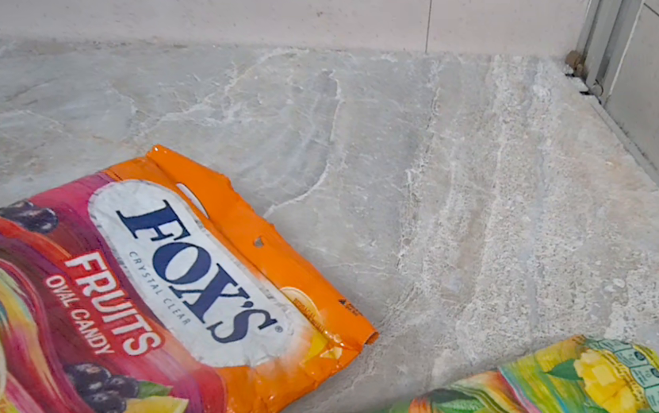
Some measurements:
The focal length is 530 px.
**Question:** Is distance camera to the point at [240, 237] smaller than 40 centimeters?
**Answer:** yes

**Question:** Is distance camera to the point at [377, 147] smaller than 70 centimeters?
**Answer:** yes

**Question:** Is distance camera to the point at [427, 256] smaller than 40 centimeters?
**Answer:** yes

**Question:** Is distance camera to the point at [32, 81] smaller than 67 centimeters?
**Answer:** yes

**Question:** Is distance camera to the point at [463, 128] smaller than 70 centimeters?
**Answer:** yes

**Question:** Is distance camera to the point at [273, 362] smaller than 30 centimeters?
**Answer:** yes

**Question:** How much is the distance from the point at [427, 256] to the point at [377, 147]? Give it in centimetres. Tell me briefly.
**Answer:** Around 9.1 centimeters, point to point.

